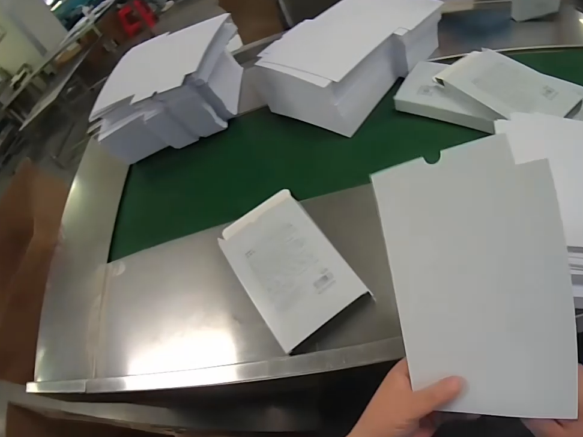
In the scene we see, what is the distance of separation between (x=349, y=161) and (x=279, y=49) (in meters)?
0.250

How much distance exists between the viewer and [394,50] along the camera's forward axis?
56.5cm

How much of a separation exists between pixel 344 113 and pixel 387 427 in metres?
0.435

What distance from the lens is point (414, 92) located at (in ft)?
1.742

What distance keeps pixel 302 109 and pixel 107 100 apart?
38.6cm

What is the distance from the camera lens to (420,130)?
1.752 feet

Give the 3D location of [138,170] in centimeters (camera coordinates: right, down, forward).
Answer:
(-33.4, -11.1, 75.1)

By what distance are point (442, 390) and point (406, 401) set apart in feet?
0.113

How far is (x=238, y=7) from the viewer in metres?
1.820

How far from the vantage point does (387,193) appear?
10.89 inches

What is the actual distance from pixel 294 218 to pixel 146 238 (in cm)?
30.4

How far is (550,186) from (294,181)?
0.421 meters

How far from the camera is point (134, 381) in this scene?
47.5cm

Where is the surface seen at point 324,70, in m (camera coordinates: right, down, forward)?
(0.042, -0.225, 0.525)

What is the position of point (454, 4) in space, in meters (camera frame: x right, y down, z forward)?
(0.397, -0.598, 0.797)

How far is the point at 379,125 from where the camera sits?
1.844 ft

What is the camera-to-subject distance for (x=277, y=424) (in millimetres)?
1549

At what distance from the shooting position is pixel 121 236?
66.5 centimetres
